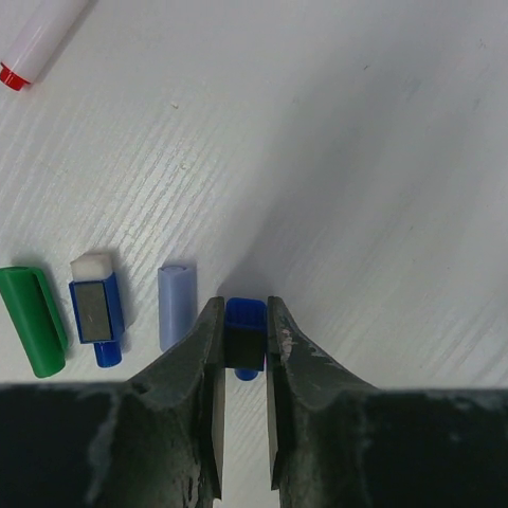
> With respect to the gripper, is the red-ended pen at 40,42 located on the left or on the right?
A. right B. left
B
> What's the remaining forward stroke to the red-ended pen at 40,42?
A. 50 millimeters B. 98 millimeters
A
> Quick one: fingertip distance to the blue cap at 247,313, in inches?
0.5 inches.
